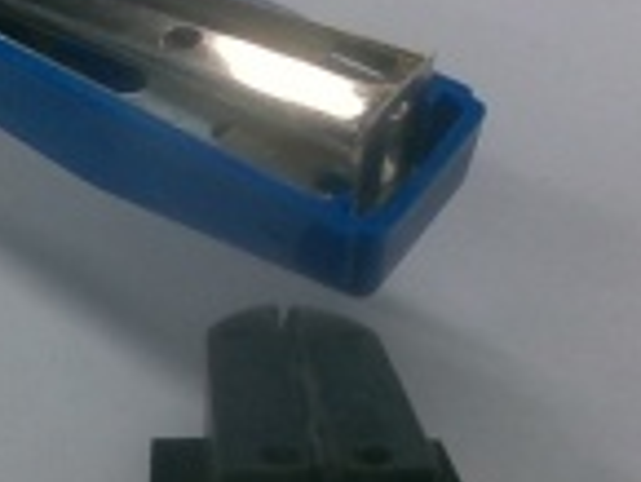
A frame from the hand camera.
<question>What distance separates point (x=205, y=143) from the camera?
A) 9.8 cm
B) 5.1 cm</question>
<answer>A) 9.8 cm</answer>
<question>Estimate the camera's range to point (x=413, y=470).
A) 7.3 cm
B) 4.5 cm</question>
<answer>A) 7.3 cm</answer>
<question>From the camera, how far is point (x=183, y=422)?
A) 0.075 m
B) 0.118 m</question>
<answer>B) 0.118 m</answer>
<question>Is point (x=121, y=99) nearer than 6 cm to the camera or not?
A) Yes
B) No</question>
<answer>B) No</answer>
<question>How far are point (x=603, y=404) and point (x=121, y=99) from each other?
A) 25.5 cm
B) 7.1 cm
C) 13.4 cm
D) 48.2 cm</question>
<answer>B) 7.1 cm</answer>
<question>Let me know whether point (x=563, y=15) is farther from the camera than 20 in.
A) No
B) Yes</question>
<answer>A) No</answer>
